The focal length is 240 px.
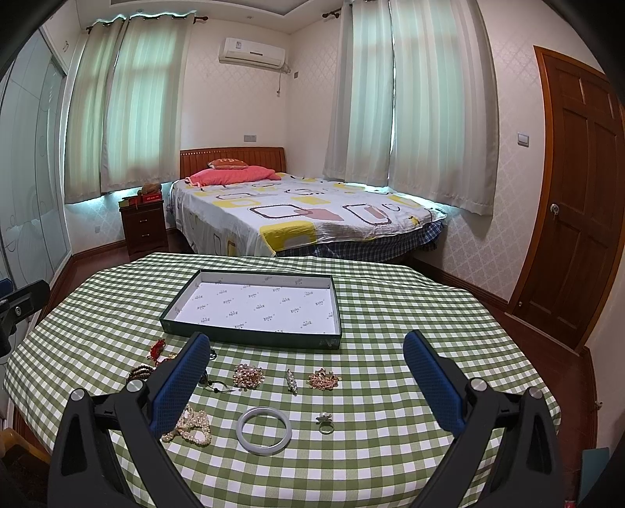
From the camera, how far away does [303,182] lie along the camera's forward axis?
6.948 feet

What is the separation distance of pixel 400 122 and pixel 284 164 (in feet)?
5.770

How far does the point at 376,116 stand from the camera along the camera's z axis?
1.634 m

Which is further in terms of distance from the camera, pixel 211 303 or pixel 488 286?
pixel 488 286

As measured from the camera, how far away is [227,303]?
1.613 feet

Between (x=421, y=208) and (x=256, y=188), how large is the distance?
1.205 meters

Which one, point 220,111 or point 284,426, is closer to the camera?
point 284,426

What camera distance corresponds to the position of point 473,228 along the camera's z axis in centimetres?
137.3

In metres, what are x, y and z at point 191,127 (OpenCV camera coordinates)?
(-1.258, -1.553, 2.095)

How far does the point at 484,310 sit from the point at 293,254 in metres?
0.638

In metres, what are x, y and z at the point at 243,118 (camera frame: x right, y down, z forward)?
(-0.743, -1.811, 2.417)

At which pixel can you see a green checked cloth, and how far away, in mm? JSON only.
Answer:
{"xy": [410, 313], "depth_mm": 486}

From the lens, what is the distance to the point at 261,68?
221.4cm

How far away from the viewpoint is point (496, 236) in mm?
1237

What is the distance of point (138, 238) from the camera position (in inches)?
74.07

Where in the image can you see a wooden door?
(574, 195)

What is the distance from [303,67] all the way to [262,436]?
3341 mm

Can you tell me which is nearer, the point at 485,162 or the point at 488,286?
the point at 485,162

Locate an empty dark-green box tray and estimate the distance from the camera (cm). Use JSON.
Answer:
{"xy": [250, 336], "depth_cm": 37.5}

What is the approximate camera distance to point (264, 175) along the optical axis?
2.304 metres
